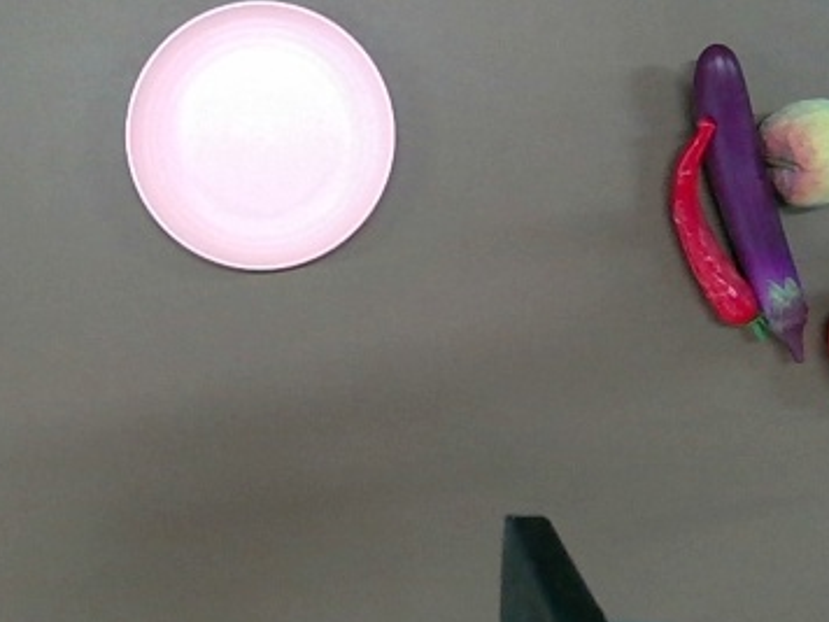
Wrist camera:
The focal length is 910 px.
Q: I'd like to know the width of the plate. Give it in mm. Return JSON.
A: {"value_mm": 197}
